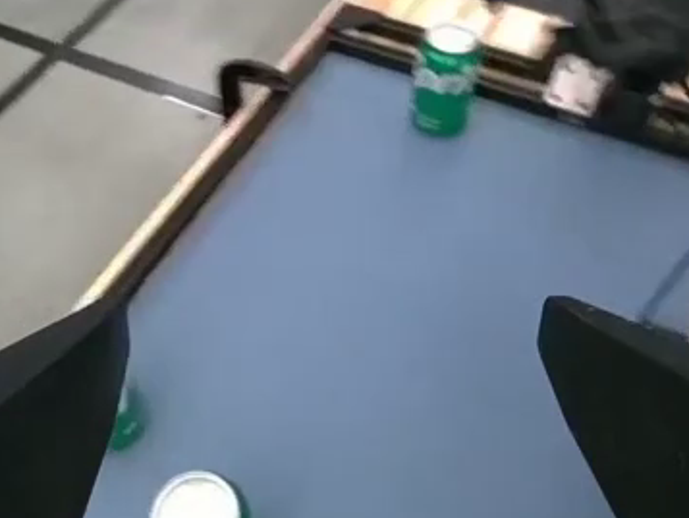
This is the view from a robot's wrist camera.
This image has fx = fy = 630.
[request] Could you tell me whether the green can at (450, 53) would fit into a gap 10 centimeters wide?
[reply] yes
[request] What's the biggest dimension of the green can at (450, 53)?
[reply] around 12.5 centimeters
